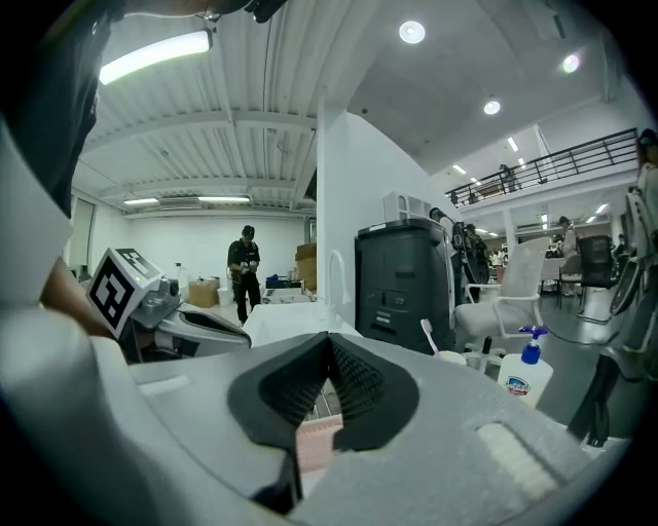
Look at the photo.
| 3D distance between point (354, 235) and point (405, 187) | 2.087m. |
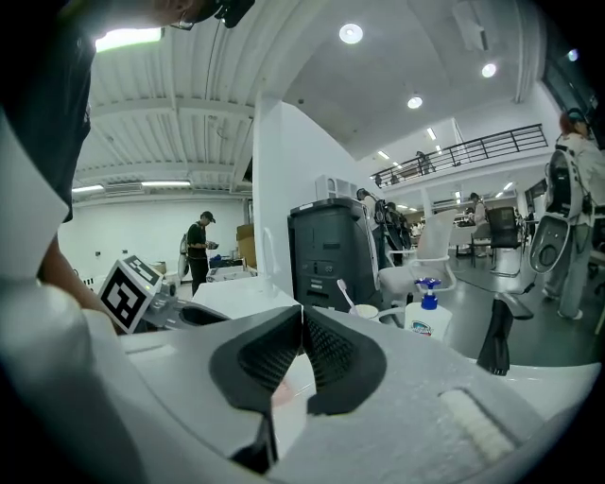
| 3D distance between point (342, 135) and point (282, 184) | 5.970m. |
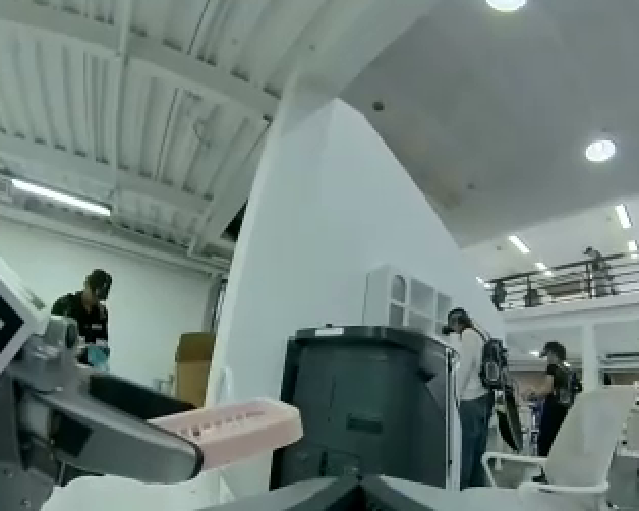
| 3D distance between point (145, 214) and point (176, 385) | 2.521m. |
